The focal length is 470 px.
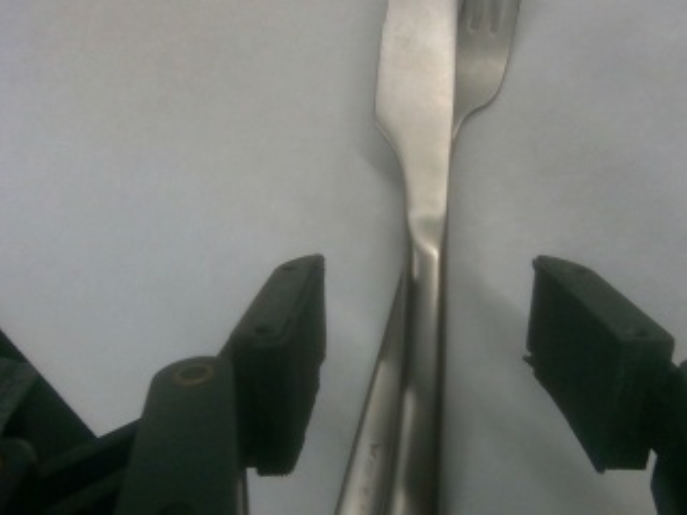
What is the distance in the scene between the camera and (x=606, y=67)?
0.130 m

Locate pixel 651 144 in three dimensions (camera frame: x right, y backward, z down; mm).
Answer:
(87, -124, -32)

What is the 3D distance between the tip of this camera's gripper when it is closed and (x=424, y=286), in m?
0.015

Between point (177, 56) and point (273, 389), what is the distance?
0.420ft

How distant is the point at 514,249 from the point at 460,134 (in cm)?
3.8

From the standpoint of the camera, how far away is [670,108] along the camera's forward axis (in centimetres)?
12.5

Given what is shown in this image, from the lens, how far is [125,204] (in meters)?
0.152

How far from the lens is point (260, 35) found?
153 millimetres

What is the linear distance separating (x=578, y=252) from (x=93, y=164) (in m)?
0.151

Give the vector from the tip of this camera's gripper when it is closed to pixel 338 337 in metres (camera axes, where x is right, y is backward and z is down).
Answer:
(-0.020, -0.022, 0.016)

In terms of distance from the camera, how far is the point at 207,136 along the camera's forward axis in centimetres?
15.1

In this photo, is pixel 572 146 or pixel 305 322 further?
pixel 572 146

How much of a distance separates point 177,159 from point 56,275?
2.03 inches

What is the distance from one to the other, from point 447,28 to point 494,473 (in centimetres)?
12.7

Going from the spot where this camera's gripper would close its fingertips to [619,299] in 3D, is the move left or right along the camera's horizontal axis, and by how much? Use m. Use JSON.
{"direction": "right", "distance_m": 0.029}

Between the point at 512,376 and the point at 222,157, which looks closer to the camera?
the point at 512,376

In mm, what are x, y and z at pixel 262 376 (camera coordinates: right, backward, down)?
(-12, -71, 18)

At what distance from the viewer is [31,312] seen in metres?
0.152

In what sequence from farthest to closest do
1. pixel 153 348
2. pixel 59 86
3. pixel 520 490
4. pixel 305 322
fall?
1. pixel 59 86
2. pixel 153 348
3. pixel 520 490
4. pixel 305 322

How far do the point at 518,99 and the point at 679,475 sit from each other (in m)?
0.107

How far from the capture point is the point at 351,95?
5.66 inches

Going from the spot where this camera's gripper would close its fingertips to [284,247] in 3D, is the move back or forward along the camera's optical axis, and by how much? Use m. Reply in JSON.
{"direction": "forward", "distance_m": 0.030}

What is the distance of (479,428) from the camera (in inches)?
4.80

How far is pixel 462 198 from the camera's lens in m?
0.133

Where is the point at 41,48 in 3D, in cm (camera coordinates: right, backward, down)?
(-10.2, -16.7, -7.1)

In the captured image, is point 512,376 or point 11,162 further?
point 11,162

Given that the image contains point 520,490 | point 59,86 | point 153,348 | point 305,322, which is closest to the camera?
point 305,322
